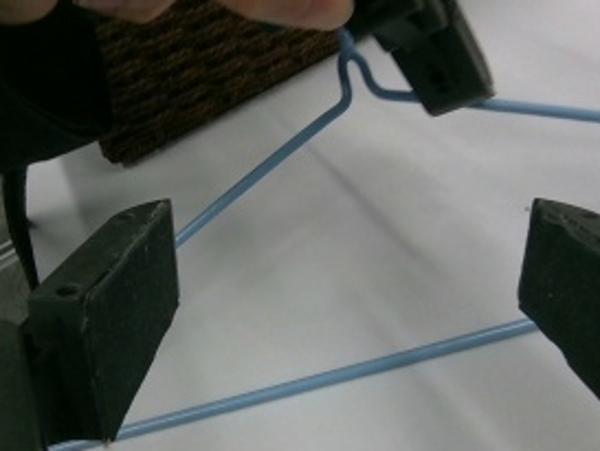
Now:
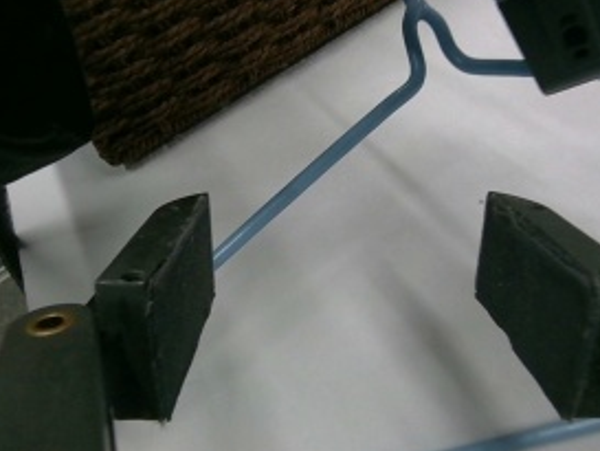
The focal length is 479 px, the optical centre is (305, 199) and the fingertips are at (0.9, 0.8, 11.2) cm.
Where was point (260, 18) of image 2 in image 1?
[241, 51]
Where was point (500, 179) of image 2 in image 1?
[418, 184]
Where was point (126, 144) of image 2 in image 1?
[125, 146]
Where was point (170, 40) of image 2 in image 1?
[168, 64]
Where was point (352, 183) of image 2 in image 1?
[303, 183]
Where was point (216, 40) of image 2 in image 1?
[205, 66]
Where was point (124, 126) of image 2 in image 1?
[125, 131]
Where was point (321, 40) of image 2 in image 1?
[291, 71]
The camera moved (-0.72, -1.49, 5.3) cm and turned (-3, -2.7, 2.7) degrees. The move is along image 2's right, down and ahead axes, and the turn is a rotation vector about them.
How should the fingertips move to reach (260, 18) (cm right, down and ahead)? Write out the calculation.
Same point in image 1: (241, 51)
Lens distortion: small
With the camera's turn undone = (241, 51) rotated by (3, 2.7, -2.7) degrees = (255, 27)
Shift in y = 27 - 18 = 9 px, too small to triangulate
Depth by eye ~ 22.2 cm
Right of the camera = (x - centre x) * depth / focal length = (260 - 305) * 22.2 / 479 = -2.1 cm
Down from the camera = (y - centre y) * depth / focal length = (18 - 199) * 22.2 / 479 = -8.4 cm
Offset = (right, down, depth) - fingertips = (-2.1, -8.4, 22.2) - (0.9, 0.8, 11.2) = (-3.0, -9.2, 11.0) cm
Between the fingers? no
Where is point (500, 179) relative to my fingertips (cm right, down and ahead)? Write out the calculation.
Same point in image 1: (418, 184)
Lens distortion: small
With the camera's turn undone = (418, 184) rotated by (3, 2.7, -2.7) degrees = (441, 153)
Shift in x = 441 - 500 = -59 px
Pixels from centre = 441 - 305 = 136 px
Depth = (focal length * move right - pixels from centre * move ahead) / shift = (479 * (-0.72) - 136 * 5.3) / (-59) = (-344.88 - 720.8) / (-59) = -1065.68 / (-59) = 18.1 cm
Right of the camera = (x - centre x) * depth / focal length = (500 - 305) * 18.1 / 479 = 7.4 cm
Down from the camera = (y - centre y) * depth / focal length = (179 - 199) * 18.1 / 479 = -0.8 cm
Offset = (right, down, depth) - fingertips = (7.4, -0.8, 18.1) - (0.9, 0.8, 11.2) = (6.5, -1.6, 6.9) cm
Between the fingers? no
